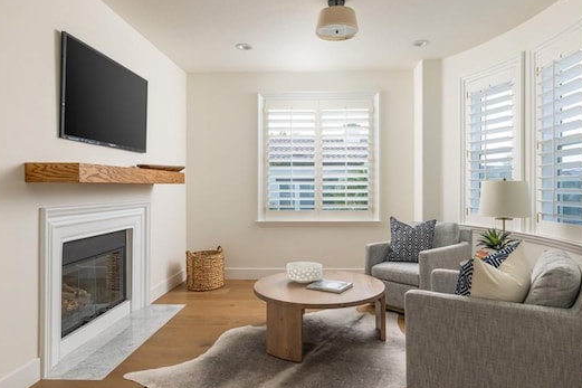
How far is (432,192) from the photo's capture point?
4.48 meters

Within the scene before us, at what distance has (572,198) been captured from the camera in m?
2.86

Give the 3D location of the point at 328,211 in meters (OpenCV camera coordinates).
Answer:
(0.51, 0.23, 4.98)

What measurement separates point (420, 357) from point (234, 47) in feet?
11.2

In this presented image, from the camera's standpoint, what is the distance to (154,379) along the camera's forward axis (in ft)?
8.07

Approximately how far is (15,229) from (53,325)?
0.73 metres

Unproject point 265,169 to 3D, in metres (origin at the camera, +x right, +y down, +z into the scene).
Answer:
(-0.33, -0.32, 5.03)

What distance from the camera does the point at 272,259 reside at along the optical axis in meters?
5.00

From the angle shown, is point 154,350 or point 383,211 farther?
point 383,211

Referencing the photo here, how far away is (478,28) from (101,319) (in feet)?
13.9

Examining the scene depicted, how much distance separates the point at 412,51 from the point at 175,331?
3.67m

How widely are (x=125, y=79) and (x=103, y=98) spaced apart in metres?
0.40

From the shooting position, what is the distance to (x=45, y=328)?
2.53 meters

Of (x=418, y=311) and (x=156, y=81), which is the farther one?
(x=156, y=81)

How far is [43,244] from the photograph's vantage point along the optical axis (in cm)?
250

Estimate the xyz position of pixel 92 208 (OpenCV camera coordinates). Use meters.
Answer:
(-1.52, 0.11, 3.01)

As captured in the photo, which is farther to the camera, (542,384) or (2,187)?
(2,187)

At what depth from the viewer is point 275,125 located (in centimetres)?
499

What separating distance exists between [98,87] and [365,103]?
10.2ft

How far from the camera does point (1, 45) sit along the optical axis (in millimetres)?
2188

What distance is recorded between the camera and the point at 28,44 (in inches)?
93.9

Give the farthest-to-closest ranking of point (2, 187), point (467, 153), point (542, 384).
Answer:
point (467, 153) → point (2, 187) → point (542, 384)

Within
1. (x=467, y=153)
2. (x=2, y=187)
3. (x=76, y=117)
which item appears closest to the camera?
(x=2, y=187)
